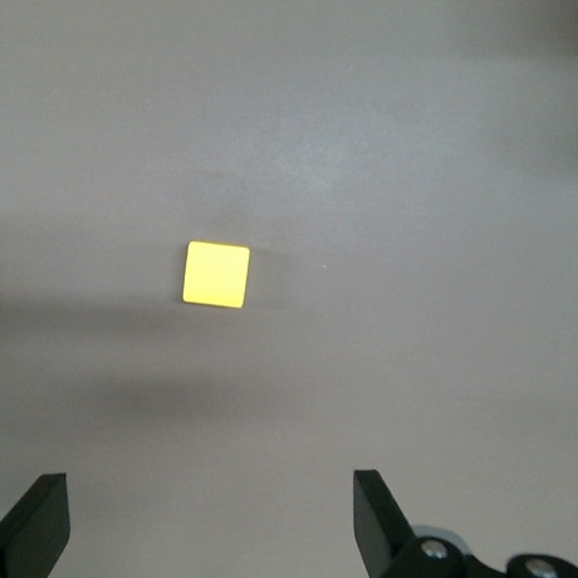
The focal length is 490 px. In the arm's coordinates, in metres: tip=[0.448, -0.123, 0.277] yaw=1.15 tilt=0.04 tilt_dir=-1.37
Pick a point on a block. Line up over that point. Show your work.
Block: at (216, 273)
Going straight down, the gripper lands at: (237, 326)
Gap right in the picture ≈ -0.014 m
Gap up in the picture ≈ 0.052 m
Picture right, in the arm's axes = (cos(yaw), sin(yaw)) = (cos(1.15), sin(1.15)) = (0.408, 0.913)
Picture up, in the arm's axes = (-sin(yaw), cos(yaw)) = (-0.913, 0.408)
Move = gap right × picture right + gap up × picture up = -0.014 × (0.408, 0.913) + 0.052 × (-0.913, 0.408) = (-0.053, 0.008) m
New position = tip + move = (0.448, -0.123) + (-0.053, 0.008) = (0.395, -0.115) m
Length of the move = √((-0.053)² + 0.008²) = 0.054 m
Lined up already (within 0.02 m)? 0.054 ≥ 0.02, so no
